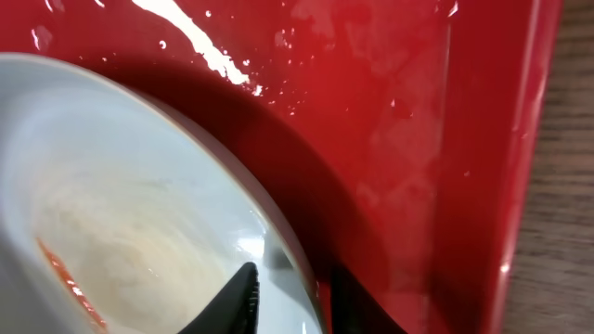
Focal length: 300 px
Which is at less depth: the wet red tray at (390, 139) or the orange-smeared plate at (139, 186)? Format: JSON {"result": "wet red tray"}
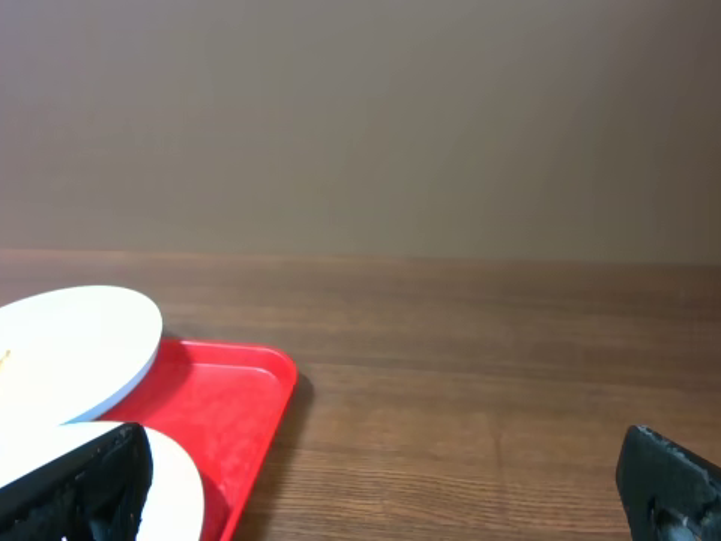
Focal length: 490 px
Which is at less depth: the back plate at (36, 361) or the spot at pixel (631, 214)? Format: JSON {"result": "back plate at (36, 361)"}
